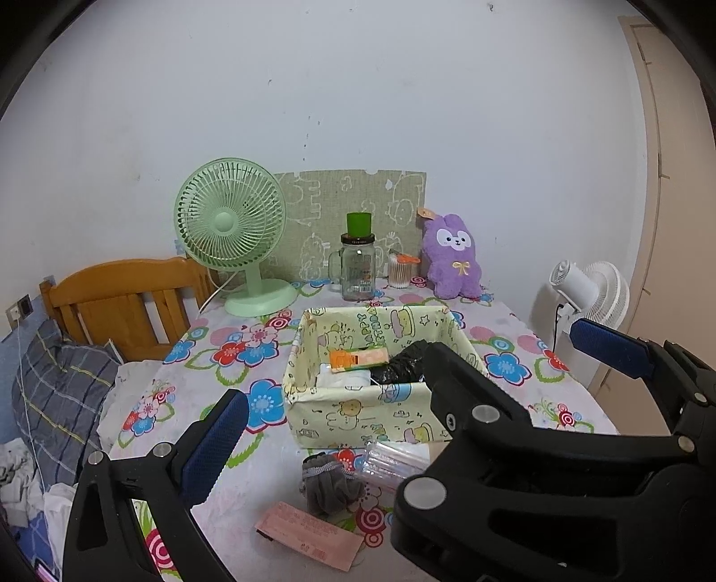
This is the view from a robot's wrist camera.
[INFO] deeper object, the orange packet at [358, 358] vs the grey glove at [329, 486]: orange packet
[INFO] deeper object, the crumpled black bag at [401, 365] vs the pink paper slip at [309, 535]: crumpled black bag
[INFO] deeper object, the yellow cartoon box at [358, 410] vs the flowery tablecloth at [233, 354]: flowery tablecloth
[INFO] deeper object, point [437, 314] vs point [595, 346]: point [437, 314]
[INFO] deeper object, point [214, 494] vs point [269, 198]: point [269, 198]
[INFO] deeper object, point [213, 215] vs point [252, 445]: point [213, 215]
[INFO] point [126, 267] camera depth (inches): 23.4
